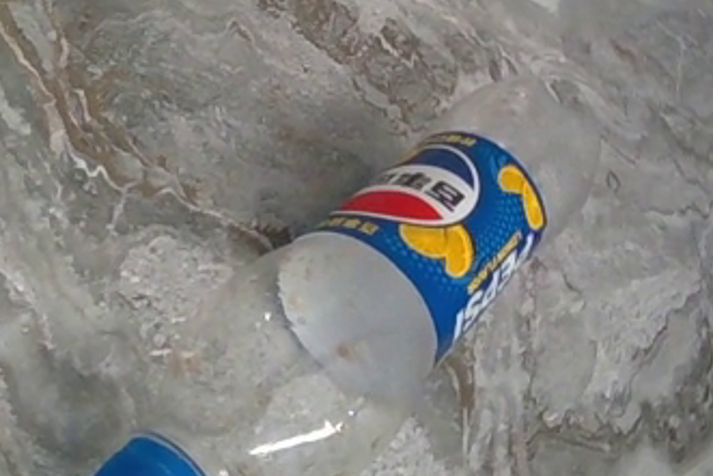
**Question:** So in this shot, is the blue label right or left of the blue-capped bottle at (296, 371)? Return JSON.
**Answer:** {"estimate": "right"}

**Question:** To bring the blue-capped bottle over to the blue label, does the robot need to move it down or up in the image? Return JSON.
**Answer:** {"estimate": "up"}

